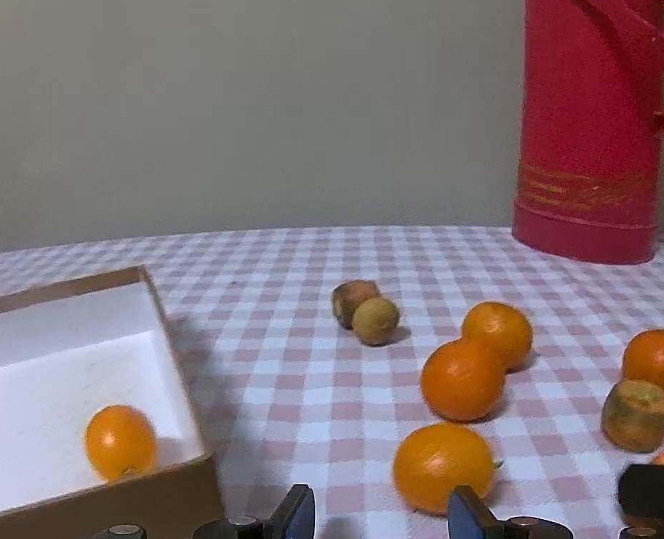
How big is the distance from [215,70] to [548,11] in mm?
347

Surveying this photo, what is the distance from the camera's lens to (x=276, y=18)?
21.16 inches

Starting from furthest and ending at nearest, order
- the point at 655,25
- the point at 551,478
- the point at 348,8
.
the point at 348,8
the point at 655,25
the point at 551,478

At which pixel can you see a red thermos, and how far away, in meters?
(597,92), 0.404 meters

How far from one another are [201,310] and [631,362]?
273mm

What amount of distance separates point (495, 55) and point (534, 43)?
96 millimetres

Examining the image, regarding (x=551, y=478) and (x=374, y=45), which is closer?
(x=551, y=478)

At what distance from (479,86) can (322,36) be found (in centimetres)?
17.7

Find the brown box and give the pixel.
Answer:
(162, 341)

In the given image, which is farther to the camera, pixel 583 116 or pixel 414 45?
pixel 414 45

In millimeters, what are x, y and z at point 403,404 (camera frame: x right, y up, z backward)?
(33, -63, -241)

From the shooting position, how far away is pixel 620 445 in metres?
0.197

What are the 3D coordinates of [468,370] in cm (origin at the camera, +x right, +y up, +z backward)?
(5.8, -4.2, -21.7)

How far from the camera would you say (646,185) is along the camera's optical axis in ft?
1.399

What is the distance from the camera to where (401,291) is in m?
0.380

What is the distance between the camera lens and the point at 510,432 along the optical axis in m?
0.216

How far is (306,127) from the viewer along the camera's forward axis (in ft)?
1.877

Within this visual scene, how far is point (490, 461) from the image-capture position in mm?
165

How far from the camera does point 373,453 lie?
0.684 feet
